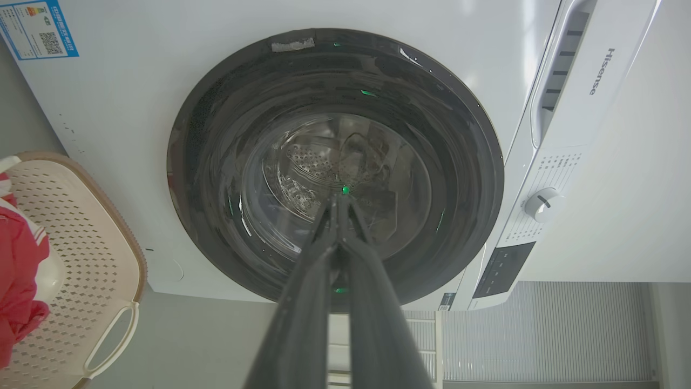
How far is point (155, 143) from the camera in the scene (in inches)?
16.36

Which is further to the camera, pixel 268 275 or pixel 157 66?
pixel 268 275

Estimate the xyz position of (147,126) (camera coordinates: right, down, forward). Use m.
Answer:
(-0.311, -0.126, 0.403)

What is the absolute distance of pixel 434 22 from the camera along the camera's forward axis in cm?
31.4

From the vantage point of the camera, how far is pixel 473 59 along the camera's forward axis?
1.082ft

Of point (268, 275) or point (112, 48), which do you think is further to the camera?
point (268, 275)

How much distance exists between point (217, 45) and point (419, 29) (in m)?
0.263

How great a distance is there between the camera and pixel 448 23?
0.313 metres

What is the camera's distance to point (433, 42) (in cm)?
32.4

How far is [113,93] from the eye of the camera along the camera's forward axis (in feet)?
1.254

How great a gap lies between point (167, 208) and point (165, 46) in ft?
0.878

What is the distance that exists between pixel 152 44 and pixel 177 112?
0.305 feet

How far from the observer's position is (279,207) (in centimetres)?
49.9

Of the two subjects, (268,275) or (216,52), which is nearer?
(216,52)

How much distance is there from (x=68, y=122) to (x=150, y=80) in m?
0.183

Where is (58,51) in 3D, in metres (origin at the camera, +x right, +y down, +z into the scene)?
(-0.423, -0.229, 0.357)

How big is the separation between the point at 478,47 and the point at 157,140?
48.3 centimetres

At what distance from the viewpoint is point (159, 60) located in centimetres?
35.8

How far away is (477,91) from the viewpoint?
355 mm

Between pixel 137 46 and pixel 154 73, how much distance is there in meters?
0.039

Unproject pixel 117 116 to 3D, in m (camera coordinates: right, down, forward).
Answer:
(-0.358, -0.141, 0.399)
